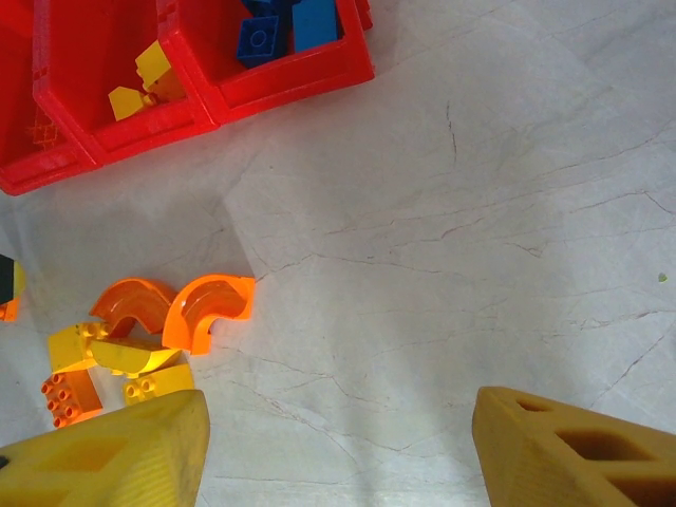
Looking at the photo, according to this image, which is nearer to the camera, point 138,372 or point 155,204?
point 138,372

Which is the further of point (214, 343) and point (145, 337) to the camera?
point (145, 337)

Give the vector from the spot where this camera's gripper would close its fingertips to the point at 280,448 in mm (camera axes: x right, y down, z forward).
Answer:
(-38, 101, 197)

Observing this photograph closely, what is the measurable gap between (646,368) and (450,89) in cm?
20.1

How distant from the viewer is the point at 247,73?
0.281 m

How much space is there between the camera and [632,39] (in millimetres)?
240

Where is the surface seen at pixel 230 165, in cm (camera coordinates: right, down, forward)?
(-8.3, -7.2, 33.5)

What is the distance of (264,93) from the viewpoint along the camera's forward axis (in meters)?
0.289

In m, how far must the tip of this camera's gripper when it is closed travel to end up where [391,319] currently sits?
0.183

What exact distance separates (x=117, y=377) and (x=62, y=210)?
0.177 metres

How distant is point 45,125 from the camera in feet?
1.300

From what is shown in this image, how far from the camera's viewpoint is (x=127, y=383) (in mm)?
320

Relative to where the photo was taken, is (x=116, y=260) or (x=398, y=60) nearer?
(x=398, y=60)

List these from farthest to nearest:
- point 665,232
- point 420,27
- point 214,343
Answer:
1. point 214,343
2. point 420,27
3. point 665,232

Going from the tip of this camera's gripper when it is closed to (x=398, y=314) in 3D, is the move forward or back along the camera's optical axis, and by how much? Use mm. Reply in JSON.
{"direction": "forward", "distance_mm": 178}

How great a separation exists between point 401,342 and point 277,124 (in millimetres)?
190

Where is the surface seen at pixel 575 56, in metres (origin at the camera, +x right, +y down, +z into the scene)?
(0.148, -0.121, 0.250)

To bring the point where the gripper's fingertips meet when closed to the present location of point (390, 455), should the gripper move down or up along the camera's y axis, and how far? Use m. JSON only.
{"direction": "down", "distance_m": 0.093}

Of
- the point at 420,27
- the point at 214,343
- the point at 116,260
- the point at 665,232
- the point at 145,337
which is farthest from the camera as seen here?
the point at 116,260

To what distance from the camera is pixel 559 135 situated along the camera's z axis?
0.248 metres

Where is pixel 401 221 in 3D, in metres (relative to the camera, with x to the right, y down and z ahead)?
(0.046, -0.022, 0.278)

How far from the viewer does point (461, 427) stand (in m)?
0.249

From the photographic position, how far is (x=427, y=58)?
285 millimetres

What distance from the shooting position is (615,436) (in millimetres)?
69

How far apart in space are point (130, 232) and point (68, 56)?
14.7 centimetres

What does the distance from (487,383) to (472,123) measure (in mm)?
164

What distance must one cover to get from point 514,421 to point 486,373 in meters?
0.189
